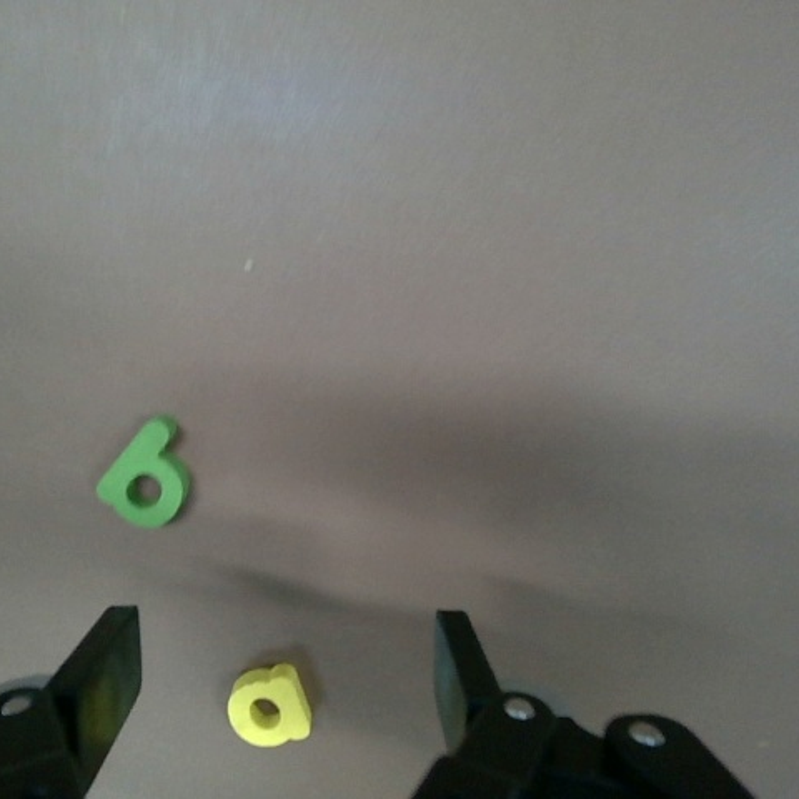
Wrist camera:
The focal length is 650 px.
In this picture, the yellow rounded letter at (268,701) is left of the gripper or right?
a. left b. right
a
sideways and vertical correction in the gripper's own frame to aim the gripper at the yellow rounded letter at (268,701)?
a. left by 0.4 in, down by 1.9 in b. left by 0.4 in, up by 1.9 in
a
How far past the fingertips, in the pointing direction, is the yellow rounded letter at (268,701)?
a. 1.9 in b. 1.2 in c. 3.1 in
a
